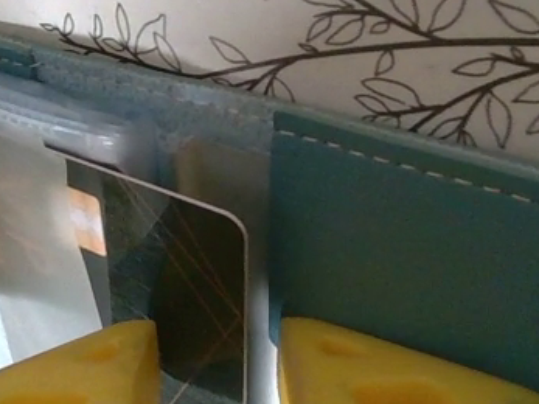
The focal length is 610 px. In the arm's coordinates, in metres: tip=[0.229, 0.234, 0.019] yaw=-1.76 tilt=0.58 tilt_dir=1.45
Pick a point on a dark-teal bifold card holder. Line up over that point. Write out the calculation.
Dark-teal bifold card holder: pixel (471, 240)
Where the gripper would land: (218, 345)
Gap right in the picture ≈ 0.031 m
Gap up in the picture ≈ 0.031 m
Picture right, in the arm's axes = (cos(yaw), sin(yaw)) = (cos(-1.76), sin(-1.76)) = (-0.188, -0.982)
Picture up, in the arm's axes = (-sin(yaw), cos(yaw)) = (0.982, -0.188)
Move = gap right × picture right + gap up × picture up = 0.031 × (-0.188, -0.982) + 0.031 × (0.982, -0.188) = (0.025, -0.036) m
New position = tip + move = (0.229, 0.234) + (0.025, -0.036) = (0.254, 0.198) m
Length of the move = √(0.025² + (-0.036)²) = 0.044 m
Lined up to begin with (within 0.02 m)? 0.044 ≥ 0.02, so no
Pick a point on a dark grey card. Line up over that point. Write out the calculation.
Dark grey card: pixel (176, 247)
Where the gripper would land: (218, 345)
Gap right in the picture ≈ -0.006 m
Gap up in the picture ≈ 0.017 m
Picture right, in the arm's axes = (cos(yaw), sin(yaw)) = (cos(-1.76), sin(-1.76)) = (-0.188, -0.982)
Picture up, in the arm's axes = (-sin(yaw), cos(yaw)) = (0.982, -0.188)
Move = gap right × picture right + gap up × picture up = -0.006 × (-0.188, -0.982) + 0.017 × (0.982, -0.188) = (0.018, 0.003) m
New position = tip + move = (0.229, 0.234) + (0.018, 0.003) = (0.247, 0.237) m
Length of the move = √(0.018² + 0.003²) = 0.018 m
Lined up to begin with (within 0.02 m)? 0.018 < 0.02, so yes
